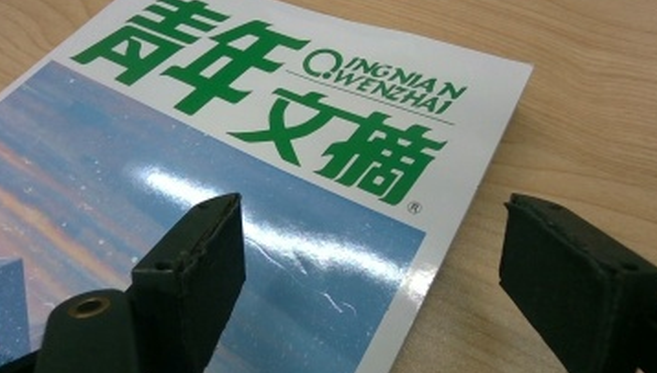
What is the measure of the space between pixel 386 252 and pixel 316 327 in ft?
0.091

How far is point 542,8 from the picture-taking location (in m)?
0.183

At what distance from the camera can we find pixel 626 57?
0.163 meters

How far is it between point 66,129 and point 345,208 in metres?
0.112

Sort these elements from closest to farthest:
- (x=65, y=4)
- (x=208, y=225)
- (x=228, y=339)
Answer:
(x=208, y=225)
(x=228, y=339)
(x=65, y=4)

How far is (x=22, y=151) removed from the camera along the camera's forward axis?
0.149m

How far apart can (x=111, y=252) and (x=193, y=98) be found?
0.063 meters

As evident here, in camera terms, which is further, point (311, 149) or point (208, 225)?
point (311, 149)

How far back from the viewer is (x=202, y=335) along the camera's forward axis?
0.070 meters

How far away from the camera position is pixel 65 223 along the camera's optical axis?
0.131 meters

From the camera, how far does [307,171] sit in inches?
5.09

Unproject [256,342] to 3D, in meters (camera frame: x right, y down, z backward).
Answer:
(-0.019, 0.041, -0.105)

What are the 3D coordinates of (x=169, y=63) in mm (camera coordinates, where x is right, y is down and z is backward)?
(-64, -50, -164)

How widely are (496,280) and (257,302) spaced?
0.074 m

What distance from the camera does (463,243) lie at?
13.2 cm

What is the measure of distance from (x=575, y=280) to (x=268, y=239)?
0.261 ft

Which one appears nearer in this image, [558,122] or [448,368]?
[448,368]

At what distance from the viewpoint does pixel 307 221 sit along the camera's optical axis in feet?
0.395

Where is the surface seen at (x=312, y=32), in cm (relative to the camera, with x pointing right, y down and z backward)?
(-0.6, -6.3, -16.4)

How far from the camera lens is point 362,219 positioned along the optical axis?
0.387 feet

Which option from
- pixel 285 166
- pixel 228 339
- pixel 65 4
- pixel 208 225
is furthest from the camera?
pixel 65 4

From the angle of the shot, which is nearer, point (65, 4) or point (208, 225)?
point (208, 225)

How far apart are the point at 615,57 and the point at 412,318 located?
0.480 ft
